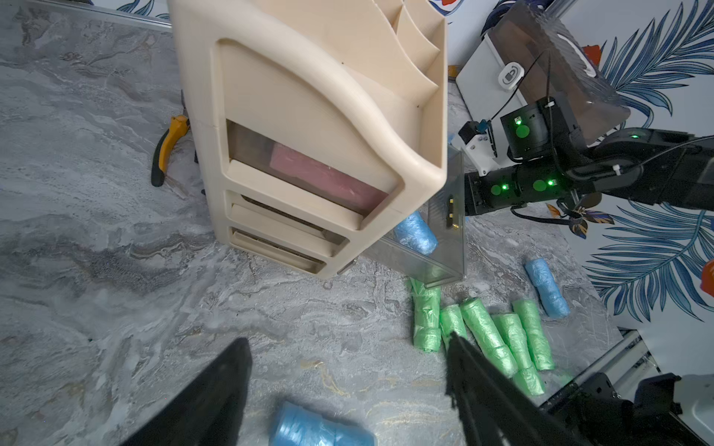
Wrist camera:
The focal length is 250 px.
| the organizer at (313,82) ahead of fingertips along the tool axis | 0.063 meters |
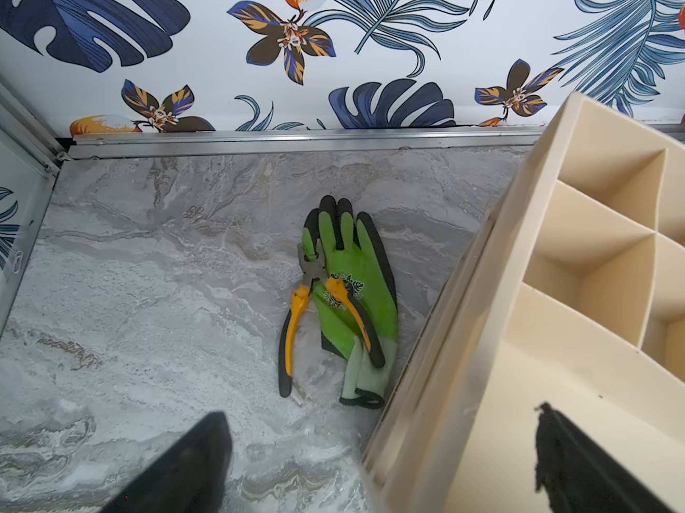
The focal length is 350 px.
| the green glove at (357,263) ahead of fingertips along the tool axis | 0.295 meters |
